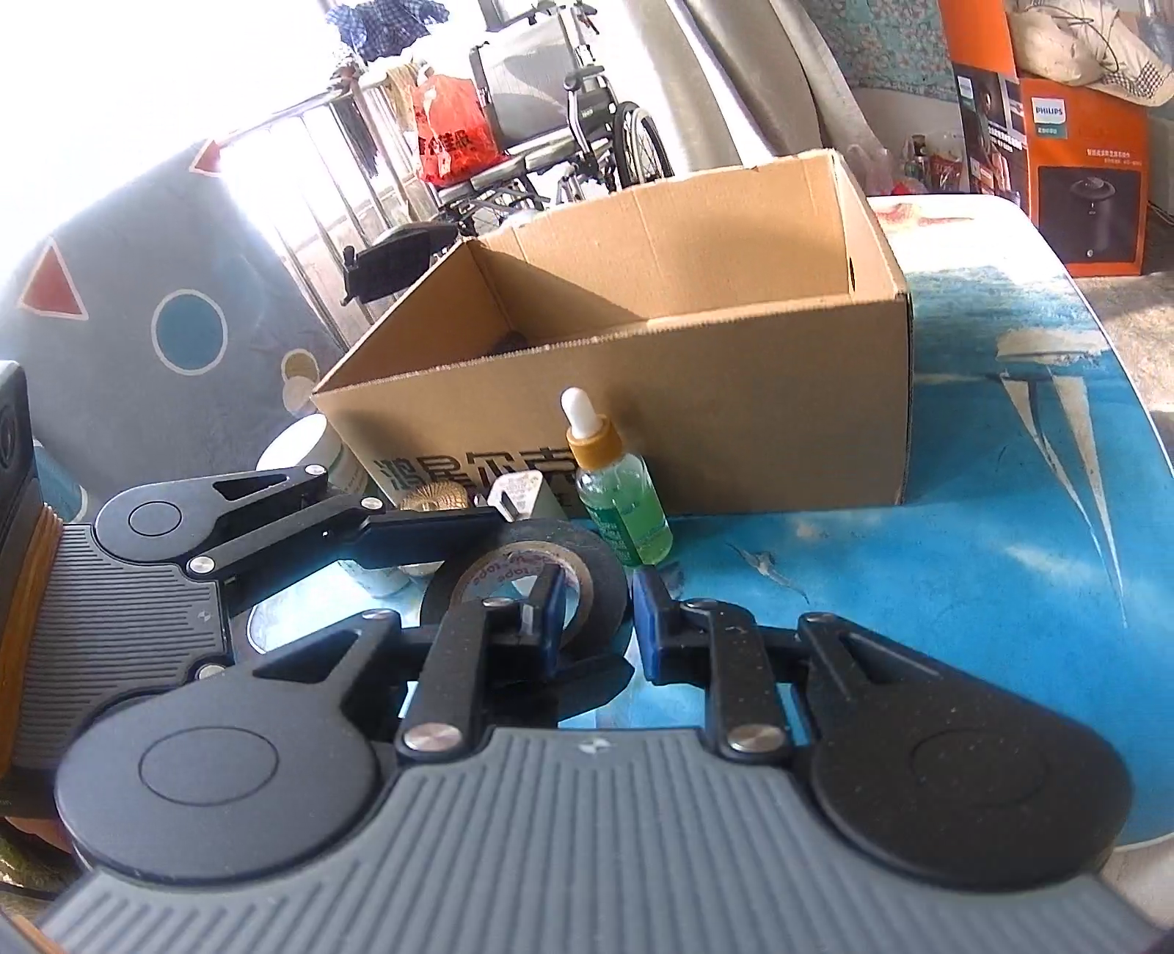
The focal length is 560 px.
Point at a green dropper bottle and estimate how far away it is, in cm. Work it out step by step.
Location: (613, 481)
Opposite edges: (577, 489), (645, 463)
Apparent span = √((645 - 577)² + (489 - 463)²) = 73 px
Actual span ≈ 3.3 cm
Distance = focal length × actual span / apparent span = 560 × 3.3 / 73 = 25.3 cm
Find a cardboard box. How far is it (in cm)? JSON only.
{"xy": [760, 266], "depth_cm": 40.7}
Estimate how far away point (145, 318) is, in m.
1.006
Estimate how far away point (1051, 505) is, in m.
0.213
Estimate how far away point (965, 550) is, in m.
0.222
